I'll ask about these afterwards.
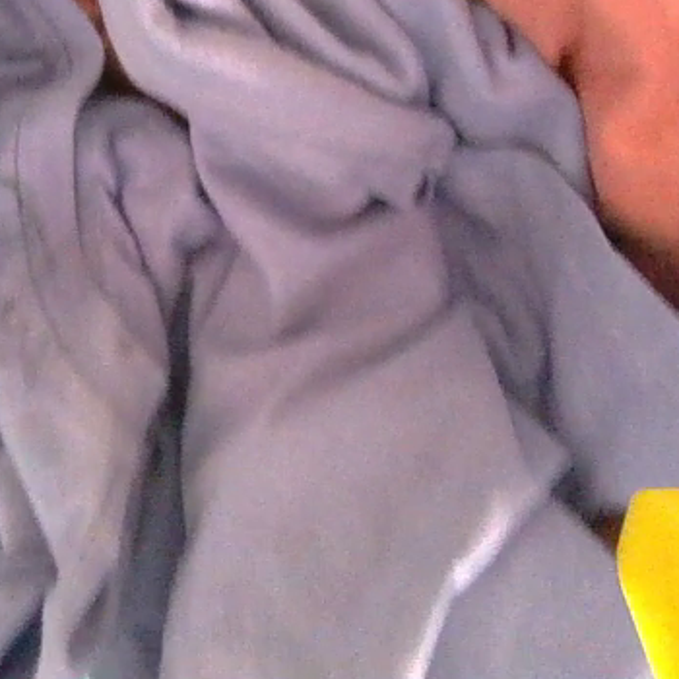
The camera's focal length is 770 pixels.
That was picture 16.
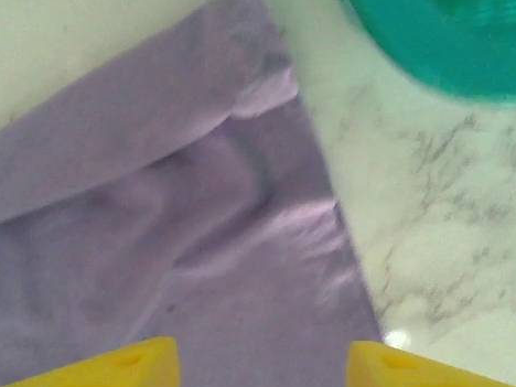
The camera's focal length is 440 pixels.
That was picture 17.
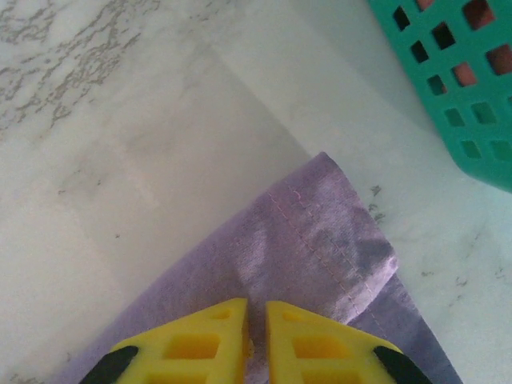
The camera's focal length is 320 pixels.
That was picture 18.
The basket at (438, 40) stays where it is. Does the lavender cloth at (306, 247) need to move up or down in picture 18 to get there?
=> up
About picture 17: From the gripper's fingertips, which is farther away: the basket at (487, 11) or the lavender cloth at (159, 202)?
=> the basket
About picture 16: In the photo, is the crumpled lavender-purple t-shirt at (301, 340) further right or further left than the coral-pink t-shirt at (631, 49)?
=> left
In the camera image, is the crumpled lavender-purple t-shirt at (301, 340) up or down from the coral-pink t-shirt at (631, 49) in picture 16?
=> down
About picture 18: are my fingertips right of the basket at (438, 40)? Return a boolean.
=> false
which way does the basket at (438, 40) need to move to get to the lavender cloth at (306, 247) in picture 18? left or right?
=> left
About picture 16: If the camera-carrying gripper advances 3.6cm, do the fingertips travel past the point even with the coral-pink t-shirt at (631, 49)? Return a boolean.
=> false
